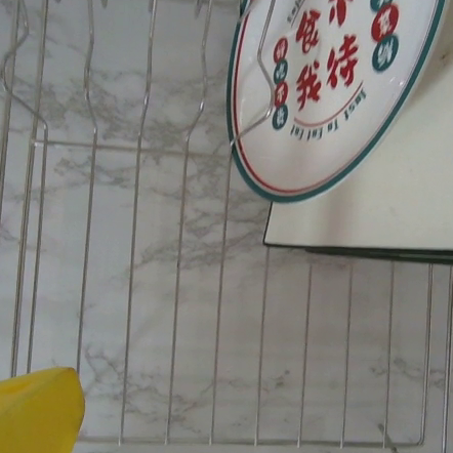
Relative to the jaws, the side-to-side position of the round plate at pixel [330, 78] is twenty-five millimetres to the right.
Measured along the approach axis, the fingertips are short of the round plate at pixel [330, 78] by one hundred fifty-six millimetres.
To line the gripper up with the round plate at pixel [330, 78] in its own frame, it must move fifty-eight millimetres up.
